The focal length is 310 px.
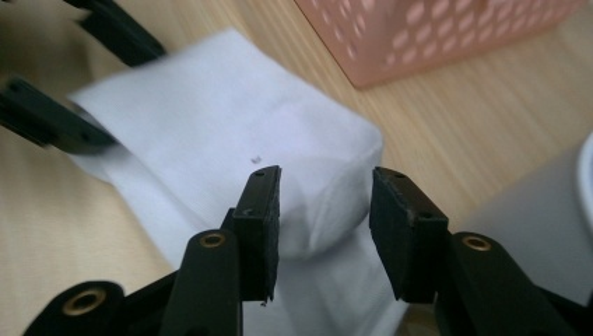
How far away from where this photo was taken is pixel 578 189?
7.8 centimetres

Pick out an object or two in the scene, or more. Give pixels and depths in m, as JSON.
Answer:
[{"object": "cloth", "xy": [211, 114], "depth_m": 0.146}]

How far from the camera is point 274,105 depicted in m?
0.156

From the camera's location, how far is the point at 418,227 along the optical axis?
68mm

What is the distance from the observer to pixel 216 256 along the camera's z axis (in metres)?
0.062

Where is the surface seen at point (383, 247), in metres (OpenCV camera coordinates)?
(0.025, 0.023, 0.087)

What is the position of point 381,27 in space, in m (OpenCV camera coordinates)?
(0.040, -0.066, 0.142)

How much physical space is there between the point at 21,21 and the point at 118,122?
128mm

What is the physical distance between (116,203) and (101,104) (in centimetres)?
4.5

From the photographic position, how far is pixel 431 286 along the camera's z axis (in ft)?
0.237

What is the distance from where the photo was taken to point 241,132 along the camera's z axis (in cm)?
14.3

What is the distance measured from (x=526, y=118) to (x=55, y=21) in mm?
299

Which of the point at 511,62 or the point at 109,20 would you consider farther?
the point at 511,62

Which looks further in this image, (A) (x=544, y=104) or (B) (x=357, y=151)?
(A) (x=544, y=104)

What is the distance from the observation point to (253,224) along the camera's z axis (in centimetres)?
6.9

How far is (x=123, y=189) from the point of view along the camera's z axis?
139 millimetres

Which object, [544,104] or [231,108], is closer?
[231,108]

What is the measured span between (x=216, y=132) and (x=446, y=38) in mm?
138
